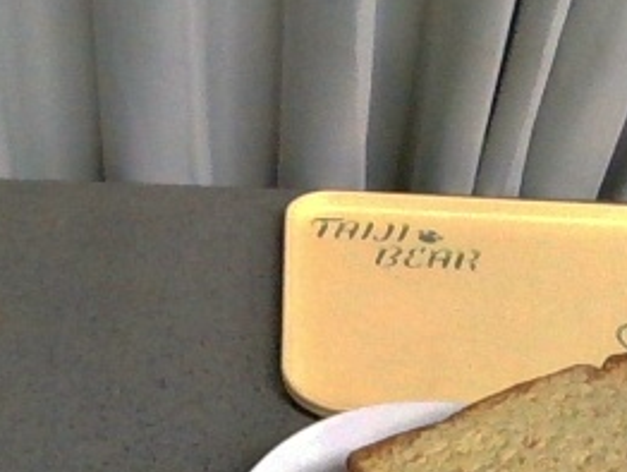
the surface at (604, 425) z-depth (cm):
37.3
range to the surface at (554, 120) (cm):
67.2
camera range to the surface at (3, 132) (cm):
67.6
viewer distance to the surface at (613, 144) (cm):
68.9
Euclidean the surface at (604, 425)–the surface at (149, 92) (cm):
39.2
